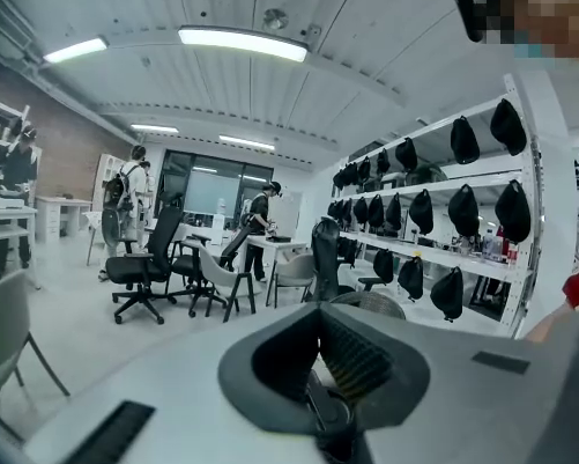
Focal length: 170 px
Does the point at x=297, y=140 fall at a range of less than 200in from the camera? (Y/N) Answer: Y
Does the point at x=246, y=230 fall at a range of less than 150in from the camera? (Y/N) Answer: Y
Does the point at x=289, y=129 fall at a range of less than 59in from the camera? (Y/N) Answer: N
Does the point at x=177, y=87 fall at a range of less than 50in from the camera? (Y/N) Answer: N
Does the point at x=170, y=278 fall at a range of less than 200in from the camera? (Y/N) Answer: Y
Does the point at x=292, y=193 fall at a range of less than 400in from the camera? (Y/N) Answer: Y
